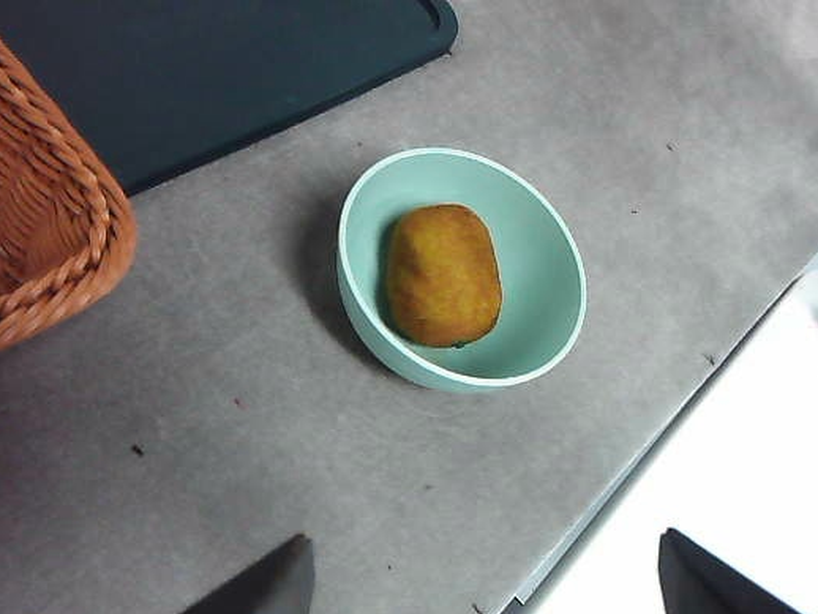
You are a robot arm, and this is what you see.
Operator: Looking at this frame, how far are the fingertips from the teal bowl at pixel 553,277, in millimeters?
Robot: Estimated at 252 millimeters.
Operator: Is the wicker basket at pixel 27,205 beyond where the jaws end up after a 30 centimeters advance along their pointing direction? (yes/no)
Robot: No
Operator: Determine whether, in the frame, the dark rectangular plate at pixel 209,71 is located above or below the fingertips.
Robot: In the frame, the dark rectangular plate at pixel 209,71 is above the fingertips.
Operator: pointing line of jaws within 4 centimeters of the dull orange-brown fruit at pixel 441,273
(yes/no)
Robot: Yes
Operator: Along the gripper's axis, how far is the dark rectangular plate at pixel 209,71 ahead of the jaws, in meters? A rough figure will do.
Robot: Roughly 0.28 meters ahead of the tips.
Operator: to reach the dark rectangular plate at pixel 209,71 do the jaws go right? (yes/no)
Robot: No
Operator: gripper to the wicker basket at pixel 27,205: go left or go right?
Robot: left
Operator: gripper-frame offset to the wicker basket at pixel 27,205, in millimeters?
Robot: It's 172 millimeters left, 38 millimeters up and 168 millimeters forward in the gripper's frame.
